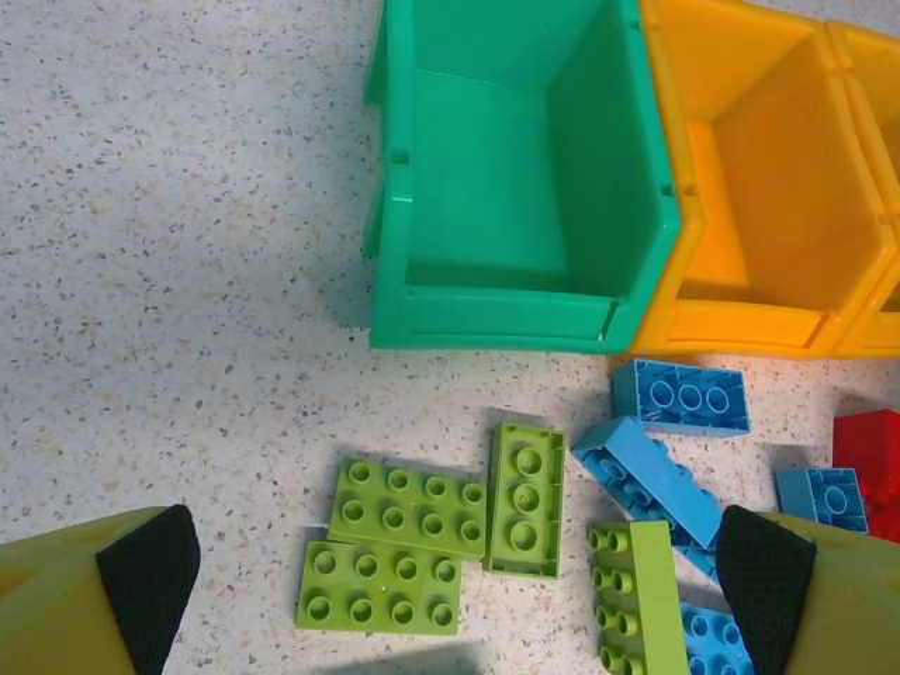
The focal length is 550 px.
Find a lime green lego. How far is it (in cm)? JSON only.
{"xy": [639, 612], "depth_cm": 21.9}
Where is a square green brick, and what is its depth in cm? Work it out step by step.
Pixel: (357, 587)
Edge pixels: (300, 584), (459, 595)
Size in pixels = √((459 - 300)² + (595 - 584)²) = 159 px
Actual size ≈ 6.3 cm
Distance from the camera = focal length × actual size / size in pixels = 550 × 6.3 / 159 = 21.8 cm
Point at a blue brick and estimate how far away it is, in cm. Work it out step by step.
Pixel: (672, 400)
Edge pixels: (613, 391), (747, 407)
Size in pixels = √((747 - 613)² + (407 - 391)²) = 135 px
Actual size ≈ 6.9 cm
Distance from the camera = focal length × actual size / size in pixels = 550 × 6.9 / 135 = 28.1 cm
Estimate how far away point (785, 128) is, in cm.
31.4
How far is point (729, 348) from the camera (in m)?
0.27
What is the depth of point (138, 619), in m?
0.08
